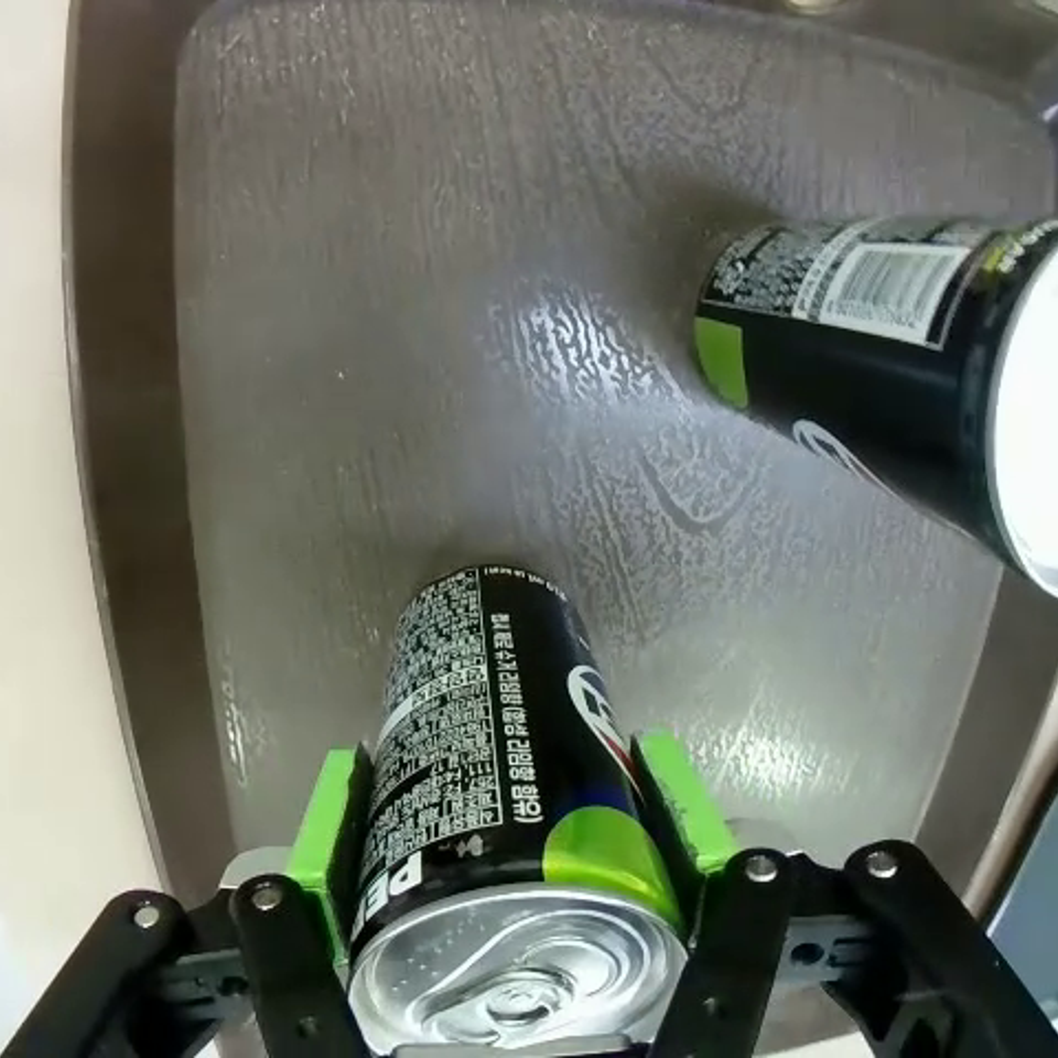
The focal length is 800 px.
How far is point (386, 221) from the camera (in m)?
0.177
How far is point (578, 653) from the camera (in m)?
0.163
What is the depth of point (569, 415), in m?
0.196
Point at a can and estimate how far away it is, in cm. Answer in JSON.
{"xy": [519, 920], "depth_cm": 9.4}
